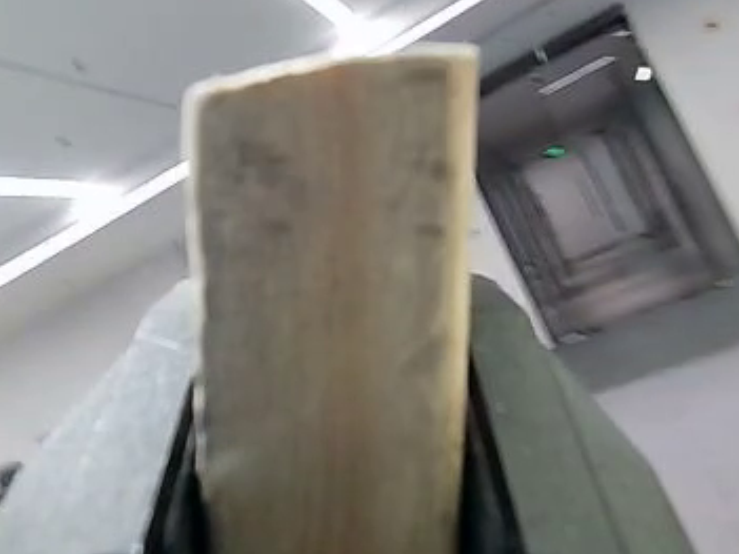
the surface at <428, 472> z-depth:
6.5 cm.
depth to the surface at <234, 430>:
6.4 cm.
the surface at <478, 399> observed depth:
6.9 cm.
straight-line distance the surface at <321, 354> to the surface at <262, 479>:
1.4 cm.
estimated depth of the surface at <262, 479>:
6.5 cm.
